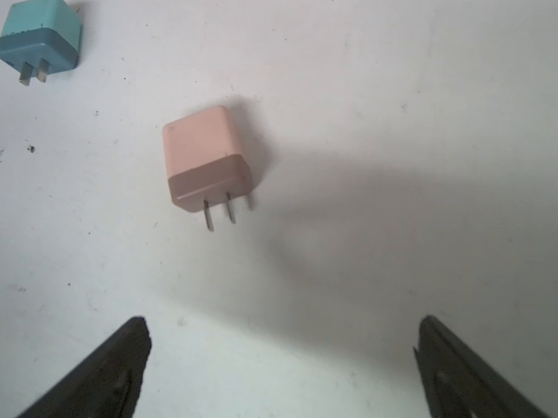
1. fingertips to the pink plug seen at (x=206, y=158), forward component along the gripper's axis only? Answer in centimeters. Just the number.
7.2
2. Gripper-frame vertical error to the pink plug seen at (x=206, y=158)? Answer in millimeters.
25 up
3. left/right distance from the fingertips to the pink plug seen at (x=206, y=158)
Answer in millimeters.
38 left
